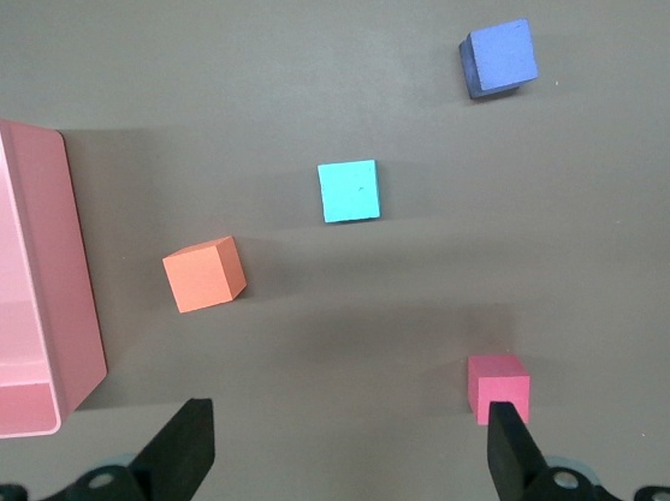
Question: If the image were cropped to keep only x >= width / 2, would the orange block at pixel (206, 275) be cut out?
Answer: yes

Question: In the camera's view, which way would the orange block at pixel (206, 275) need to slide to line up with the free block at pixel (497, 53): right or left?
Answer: right

